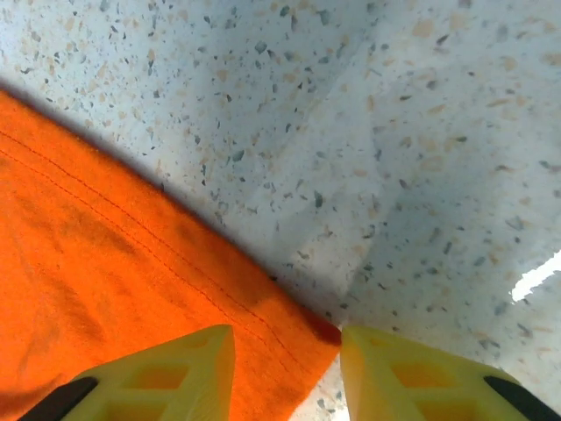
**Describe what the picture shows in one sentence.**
Two yellow gripper fingers are at the corner of a bright orange piece of stitched fabric lying on a pale speckled surface.

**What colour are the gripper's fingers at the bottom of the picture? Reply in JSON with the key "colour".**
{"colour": "yellow"}

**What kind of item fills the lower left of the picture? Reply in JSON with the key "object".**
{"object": "cloth"}

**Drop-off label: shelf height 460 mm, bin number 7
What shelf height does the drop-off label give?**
460 mm

**distance camera the t-shirt at <88, 290>
Tell me briefly.**
12.8 cm from the camera.

